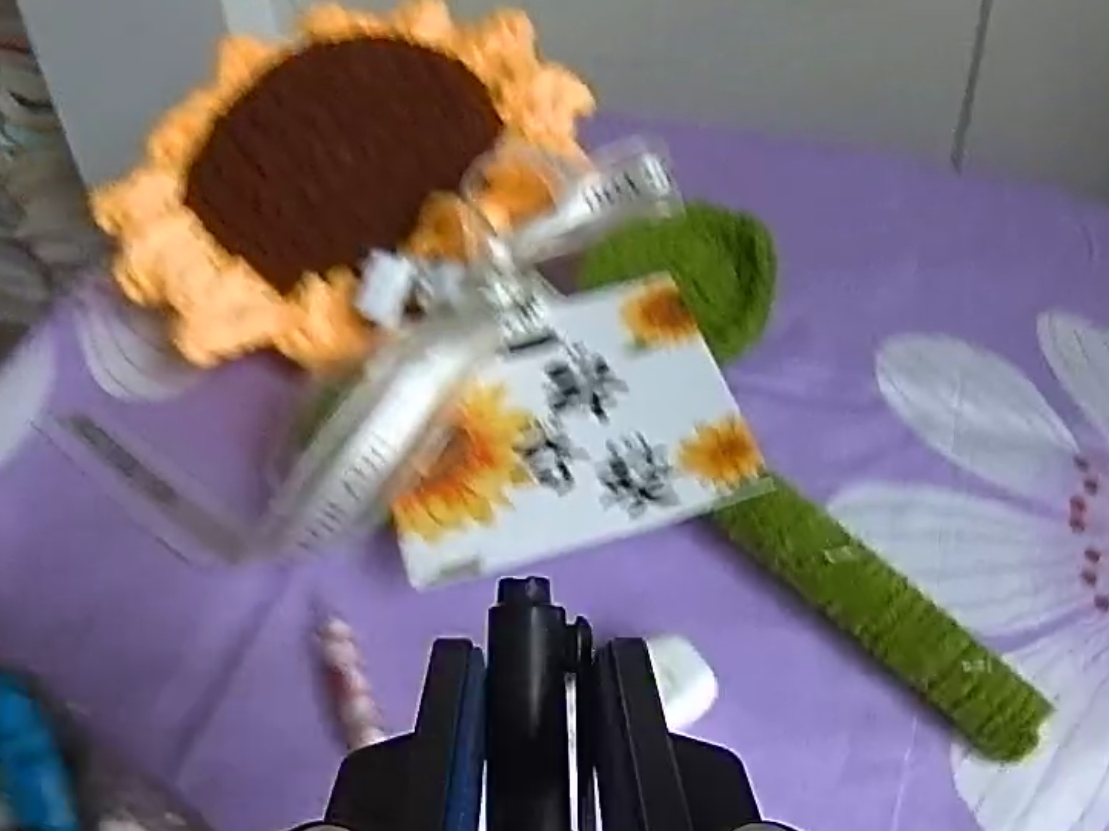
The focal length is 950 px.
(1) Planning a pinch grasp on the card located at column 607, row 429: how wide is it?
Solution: 9.3 centimeters
